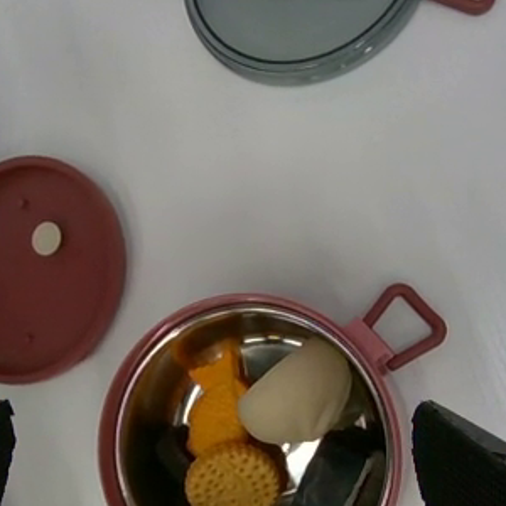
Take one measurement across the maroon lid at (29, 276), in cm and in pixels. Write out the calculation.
Actual size ≈ 14.2 cm
Edge pixels: (29, 157), (29, 382)
Size in pixels = 382 − 157 = 225 px
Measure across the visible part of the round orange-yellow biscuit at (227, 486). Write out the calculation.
Actual size ≈ 4.9 cm
Edge pixels: (190, 505), (275, 463)
Size in pixels = √((275 − 190)² + (505 − 463)²) = 95 px
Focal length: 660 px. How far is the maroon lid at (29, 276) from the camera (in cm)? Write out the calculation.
Distance from the camera = focal length × actual size ÷ size in pixels = 660 × 14.2 ÷ 225 = 41.7 cm
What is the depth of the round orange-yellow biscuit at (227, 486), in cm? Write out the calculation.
Distance from the camera = focal length × actual size ÷ size in pixels = 660 × 4.9 ÷ 95 = 34.0 cm
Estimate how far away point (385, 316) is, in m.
0.35
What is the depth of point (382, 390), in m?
0.28
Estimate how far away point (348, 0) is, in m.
0.36
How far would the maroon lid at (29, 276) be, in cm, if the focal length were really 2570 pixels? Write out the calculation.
Distance from the camera = focal length × actual size ÷ size in pixels = 2570 × 14.2 ÷ 225 = 162.2 cm
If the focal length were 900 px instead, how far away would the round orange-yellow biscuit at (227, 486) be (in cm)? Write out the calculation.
Distance from the camera = focal length × actual size ÷ size in pixels = 900 × 4.9 ÷ 95 = 46.4 cm
